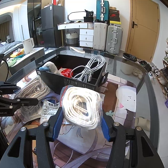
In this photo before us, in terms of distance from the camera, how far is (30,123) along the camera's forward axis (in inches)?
5.75

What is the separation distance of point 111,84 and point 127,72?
17.8 centimetres

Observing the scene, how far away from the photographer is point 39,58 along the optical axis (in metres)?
0.460

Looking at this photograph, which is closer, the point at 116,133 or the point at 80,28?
the point at 116,133

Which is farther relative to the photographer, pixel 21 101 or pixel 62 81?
pixel 62 81

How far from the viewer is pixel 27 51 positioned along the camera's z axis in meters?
0.875

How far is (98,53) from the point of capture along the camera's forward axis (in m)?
0.517

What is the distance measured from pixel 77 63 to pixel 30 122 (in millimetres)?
231

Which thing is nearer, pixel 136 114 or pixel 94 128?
pixel 94 128

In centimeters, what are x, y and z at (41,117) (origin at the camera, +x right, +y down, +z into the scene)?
(-9.8, 7.5, 15.1)

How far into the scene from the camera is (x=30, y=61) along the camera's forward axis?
840mm

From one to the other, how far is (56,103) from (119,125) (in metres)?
0.170

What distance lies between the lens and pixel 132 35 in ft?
5.091

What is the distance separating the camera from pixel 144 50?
5.433ft

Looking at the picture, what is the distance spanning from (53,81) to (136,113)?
248mm

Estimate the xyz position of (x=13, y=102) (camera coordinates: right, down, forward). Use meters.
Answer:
(-0.131, 0.032, 0.102)

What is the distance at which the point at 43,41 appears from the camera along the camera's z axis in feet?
7.058
